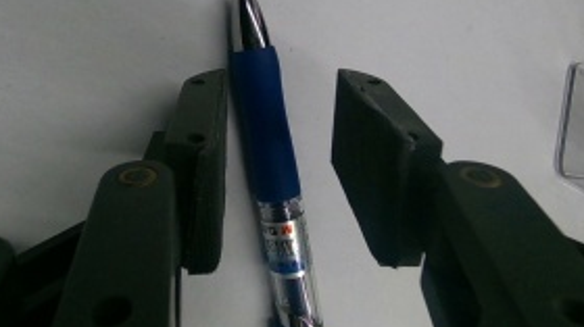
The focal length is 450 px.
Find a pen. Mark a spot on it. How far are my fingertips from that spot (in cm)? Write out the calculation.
Where the fingertips would meet: pixel (290, 112), depth: about 11.2 cm
Pen: pixel (255, 69), depth: about 11.4 cm
Ahead = object depth - fingertip depth = 11.4 - 11.2 = 0.2 cm
Right of the fingertips: about -0.9 cm
Down from the fingertips: about -1.1 cm
Straight-line distance = sqrt(ahead^2 + right^2 + down^2) = sqrt(0.2^2 + (-0.9)^2 + (-1.1)^2) = 1.4 cm
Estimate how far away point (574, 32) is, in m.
0.234
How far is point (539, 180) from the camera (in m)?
0.212
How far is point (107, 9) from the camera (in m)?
0.102
